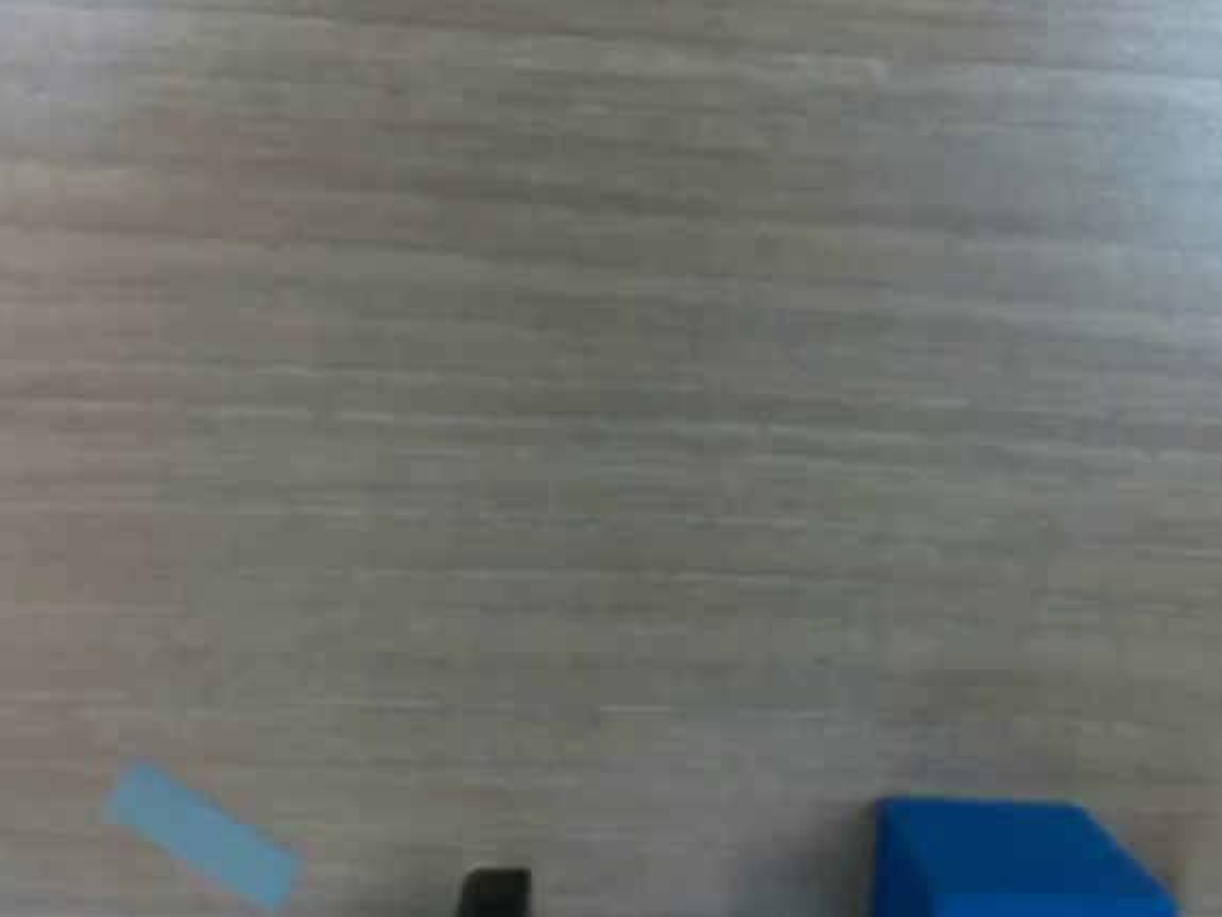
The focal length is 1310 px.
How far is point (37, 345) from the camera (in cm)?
14.6
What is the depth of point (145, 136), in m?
0.14
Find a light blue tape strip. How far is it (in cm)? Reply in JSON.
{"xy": [149, 801], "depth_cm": 15.4}
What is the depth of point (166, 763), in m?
0.15
